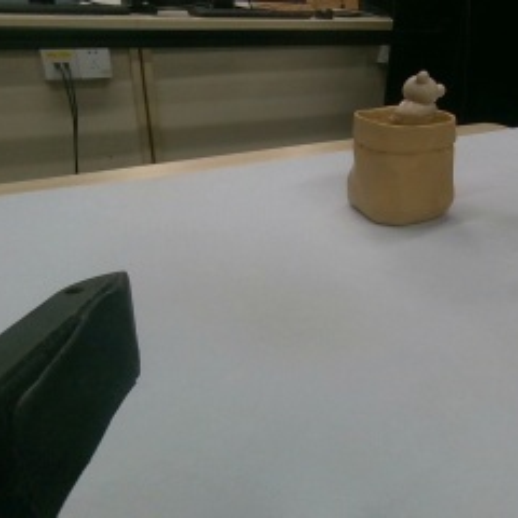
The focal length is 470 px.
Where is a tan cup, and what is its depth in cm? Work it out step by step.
Location: (398, 182)
Opposite edges: (399, 225), (402, 126)
Span in pixels = sqrt((402 - 399)**2 + (225 - 126)**2) = 99 px
Real span ~ 7.3 cm
Distance from the camera = focal length * real span / span in pixels = 470 * 7.3 / 99 = 34.7 cm
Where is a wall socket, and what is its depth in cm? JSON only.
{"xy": [87, 59], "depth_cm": 128.4}
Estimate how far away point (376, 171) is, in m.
0.338
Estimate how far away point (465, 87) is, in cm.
137.5
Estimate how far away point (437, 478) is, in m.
0.171
